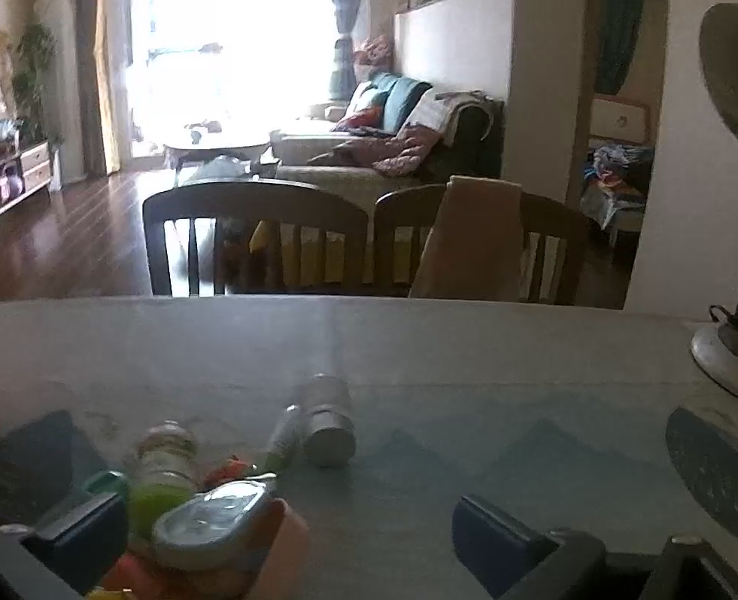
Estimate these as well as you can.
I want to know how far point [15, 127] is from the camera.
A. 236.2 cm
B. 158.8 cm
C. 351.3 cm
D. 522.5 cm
C
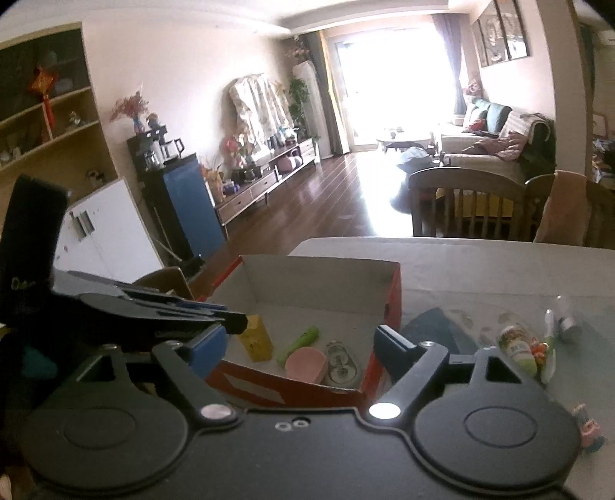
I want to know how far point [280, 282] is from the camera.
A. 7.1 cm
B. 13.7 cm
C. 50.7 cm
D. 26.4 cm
C
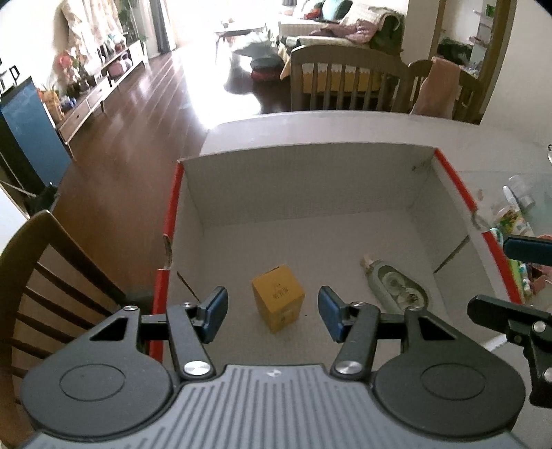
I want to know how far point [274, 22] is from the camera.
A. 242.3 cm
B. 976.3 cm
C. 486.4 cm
A
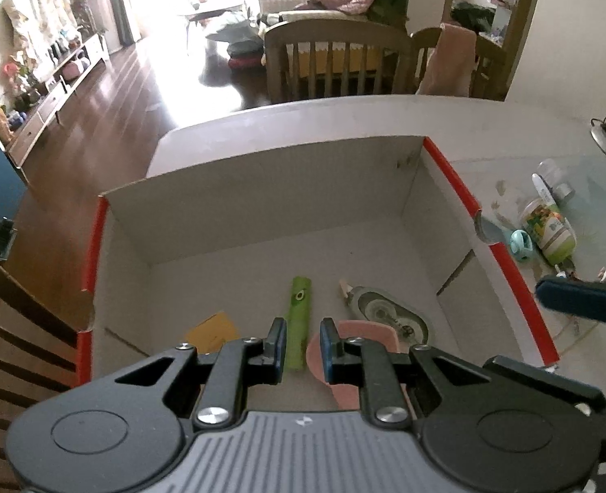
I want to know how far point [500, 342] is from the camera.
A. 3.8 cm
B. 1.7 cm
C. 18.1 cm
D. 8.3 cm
C
